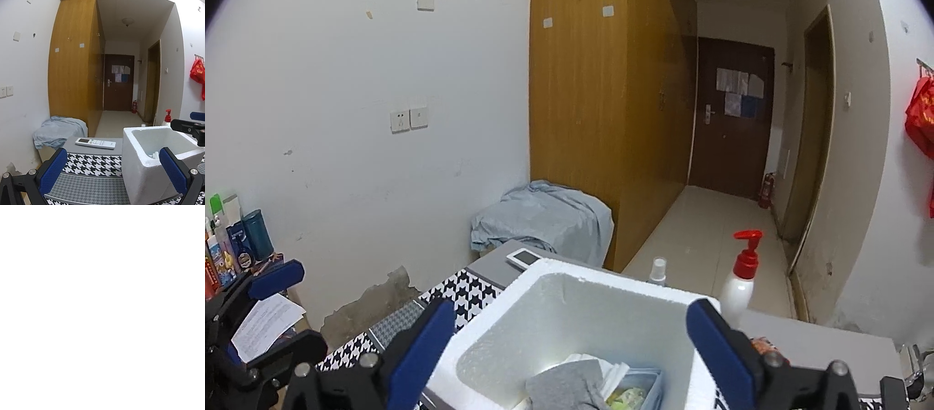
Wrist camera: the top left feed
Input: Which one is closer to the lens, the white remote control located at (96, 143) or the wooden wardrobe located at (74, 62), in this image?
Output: Should be the white remote control.
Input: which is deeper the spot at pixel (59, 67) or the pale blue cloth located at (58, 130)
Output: Looks like the spot at pixel (59, 67).
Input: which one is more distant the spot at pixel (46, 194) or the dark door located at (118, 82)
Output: the dark door located at (118, 82)
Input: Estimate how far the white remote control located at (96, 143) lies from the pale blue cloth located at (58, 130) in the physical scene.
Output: About 81 cm apart.
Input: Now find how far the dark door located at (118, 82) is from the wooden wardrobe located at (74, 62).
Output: Estimated: 261 cm.
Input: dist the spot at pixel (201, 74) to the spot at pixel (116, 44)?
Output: approx 315 cm
